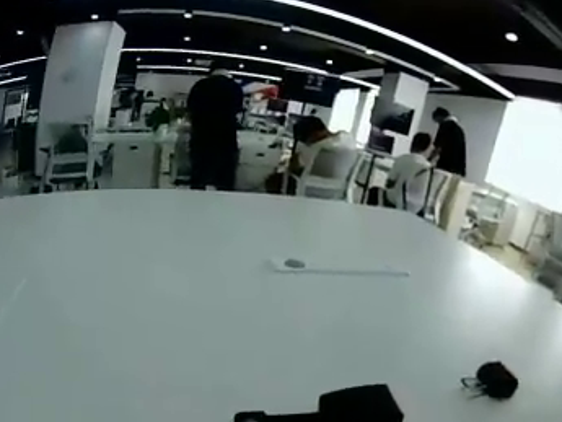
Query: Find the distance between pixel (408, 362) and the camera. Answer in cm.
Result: Pixel (408, 362) sits 40.0 cm from the camera.
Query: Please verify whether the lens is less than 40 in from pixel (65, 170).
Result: no
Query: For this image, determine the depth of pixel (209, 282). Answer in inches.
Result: From where the picture was taken, pixel (209, 282) is about 21.2 in away.
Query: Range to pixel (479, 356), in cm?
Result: The distance from the camera to pixel (479, 356) is 42.9 cm.
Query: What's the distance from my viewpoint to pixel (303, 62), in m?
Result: In camera coordinates, pixel (303, 62) has a depth of 6.115 m.
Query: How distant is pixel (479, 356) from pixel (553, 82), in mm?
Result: The 3D distance between pixel (553, 82) and pixel (479, 356) comes to 5140 mm.
